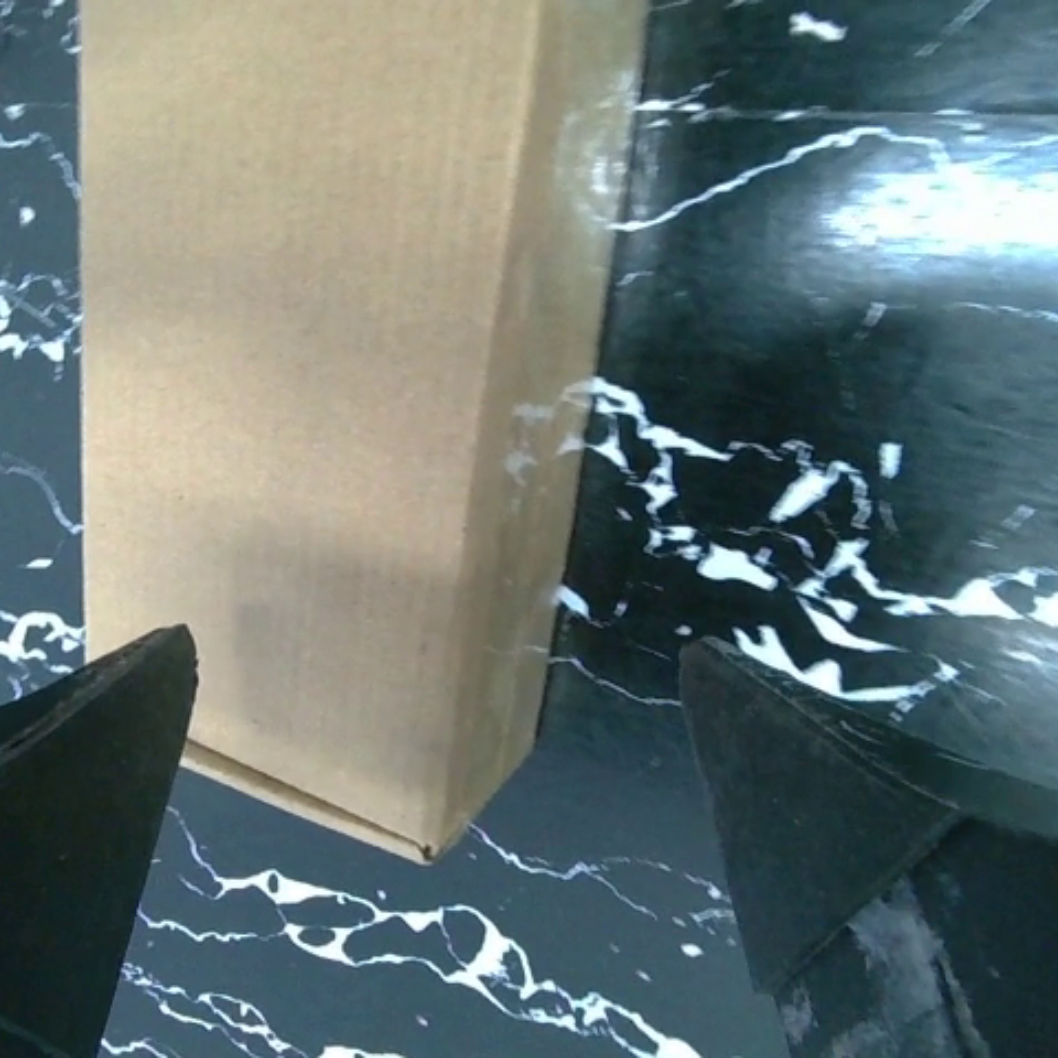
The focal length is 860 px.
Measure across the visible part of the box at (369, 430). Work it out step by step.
True size ≈ 10.0 cm
Opposite edges: (84, 430), (576, 430)
Apparent size = 576 - 84 = 492 px
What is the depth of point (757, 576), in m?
0.17
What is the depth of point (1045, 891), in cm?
6.3
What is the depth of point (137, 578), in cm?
17.9
